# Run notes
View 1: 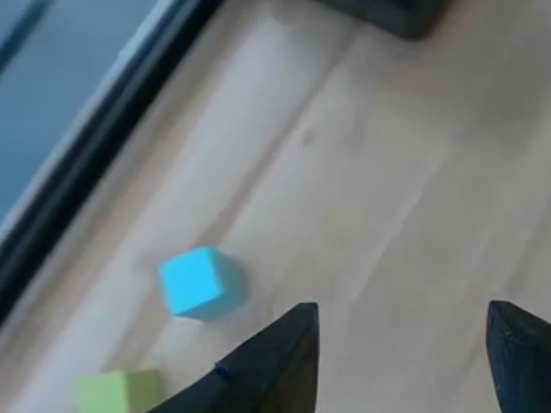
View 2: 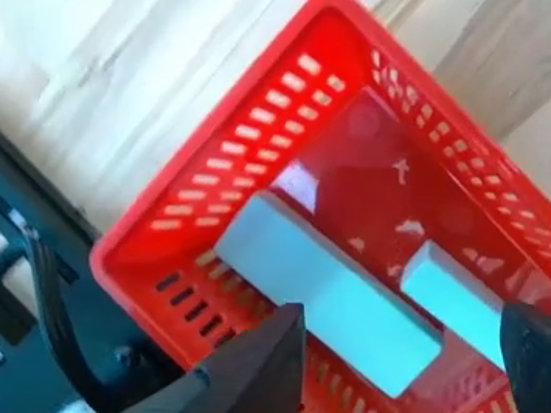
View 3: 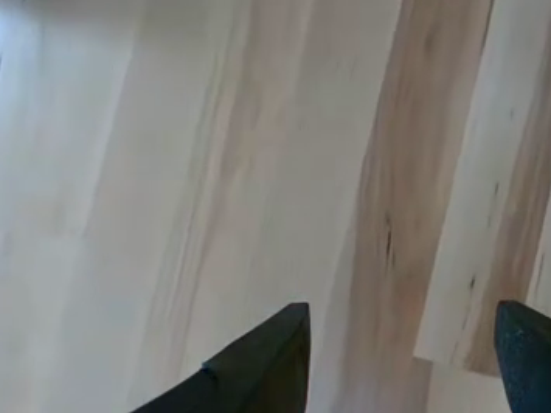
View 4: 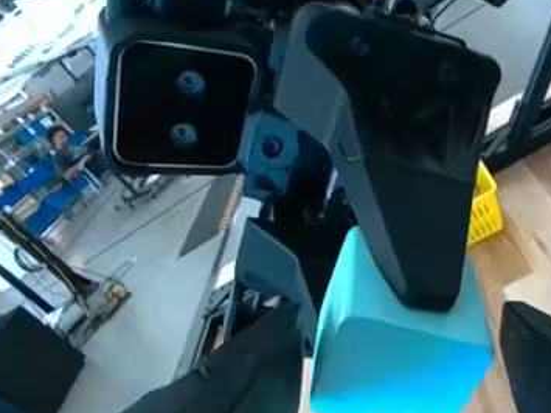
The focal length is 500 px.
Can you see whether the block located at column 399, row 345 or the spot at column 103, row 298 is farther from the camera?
spot at column 103, row 298
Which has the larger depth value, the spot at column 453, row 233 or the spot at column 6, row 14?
spot at column 6, row 14
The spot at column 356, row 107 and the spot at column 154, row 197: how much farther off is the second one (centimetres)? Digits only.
632.1
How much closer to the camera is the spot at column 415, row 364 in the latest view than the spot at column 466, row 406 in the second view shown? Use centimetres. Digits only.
10.2
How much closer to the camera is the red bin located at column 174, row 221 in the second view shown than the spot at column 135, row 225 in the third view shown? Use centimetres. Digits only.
9.6
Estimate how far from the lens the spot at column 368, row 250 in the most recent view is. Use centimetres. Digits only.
10.3
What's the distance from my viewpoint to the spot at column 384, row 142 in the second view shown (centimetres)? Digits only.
18.8
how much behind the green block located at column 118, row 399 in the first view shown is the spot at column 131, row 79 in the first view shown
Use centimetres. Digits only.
7.5
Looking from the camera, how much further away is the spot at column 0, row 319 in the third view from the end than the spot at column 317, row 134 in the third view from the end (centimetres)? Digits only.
4.7
